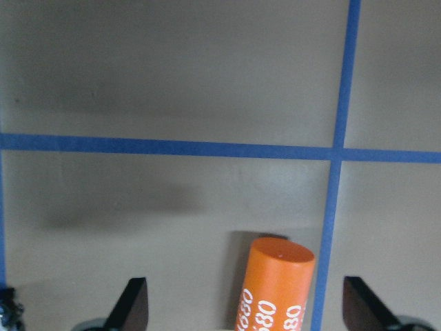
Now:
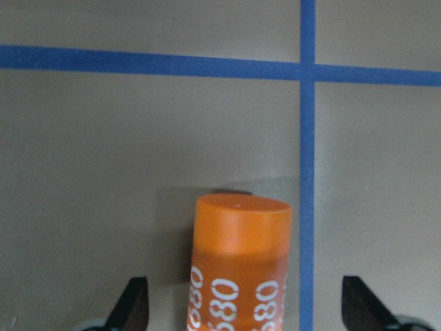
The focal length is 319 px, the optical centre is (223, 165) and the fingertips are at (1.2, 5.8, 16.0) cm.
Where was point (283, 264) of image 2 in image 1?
[305, 295]
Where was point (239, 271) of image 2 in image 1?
[277, 297]
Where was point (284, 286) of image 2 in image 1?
[304, 308]
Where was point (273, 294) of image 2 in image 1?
[297, 313]
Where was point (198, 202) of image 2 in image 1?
[251, 247]
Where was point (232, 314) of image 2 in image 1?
[270, 323]
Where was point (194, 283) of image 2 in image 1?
[246, 299]
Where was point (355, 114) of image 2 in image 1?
[371, 184]
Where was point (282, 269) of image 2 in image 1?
[304, 298]
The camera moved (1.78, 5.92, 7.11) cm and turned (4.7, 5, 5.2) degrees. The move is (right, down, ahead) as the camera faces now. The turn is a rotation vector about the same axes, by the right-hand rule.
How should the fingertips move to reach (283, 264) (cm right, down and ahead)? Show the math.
Match in image 1: (305, 295)
Lens distortion: small
Without the rotation = (305, 295) rotated by (-4.7, -5, -5.2) degrees = (291, 317)
Shift in y = 317 - 264 = 53 px
Pixels from centre = 317 - 165 = 152 px
Depth = (focal length * move down - pixels from centre * move ahead) / shift = (319 * 5.92 - 152 * 7.11) / 53 = (1888.48 - 1080.72) / 53 = 807.76 / 53 = 15.2 cm
Right of the camera = (x - centre x) * depth / focal length = (283 - 223) * 15.2 / 319 = 2.9 cm
Down from the camera = (y - centre y) * depth / focal length = (264 - 165) * 15.2 / 319 = 4.7 cm
Offset = (right, down, depth) - fingertips = (2.9, 4.7, 15.2) - (1.2, 5.8, 16.0) = (1.7, -1.1, -0.8) cm
Is that point where the fingertips would close? maybe
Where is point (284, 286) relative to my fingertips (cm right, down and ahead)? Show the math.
Match in image 1: (304, 308)
Lens distortion: small
Without the rotation = (304, 308) rotated by (-4.7, -5, -5.2) degrees = (292, 330)
Shift in y = 330 - 286 = 44 px
Pixels from centre = 330 - 165 = 165 px
Depth = (focal length * move down - pixels from centre * move ahead) / shift = (319 * 5.92 - 165 * 7.11) / 44 = (1888.48 - 1173.15) / 44 = 715.33 / 44 = 16.3 cm
Right of the camera = (x - centre x) * depth / focal length = (284 - 223) * 16.3 / 319 = 3.1 cm
Down from the camera = (y - centre y) * depth / focal length = (286 - 165) * 16.3 / 319 = 6.2 cm
Offset = (right, down, depth) - fingertips = (3.1, 6.2, 16.3) - (1.2, 5.8, 16.0) = (1.9, 0.4, 0.3) cm
Is that point where the fingertips would close? yes
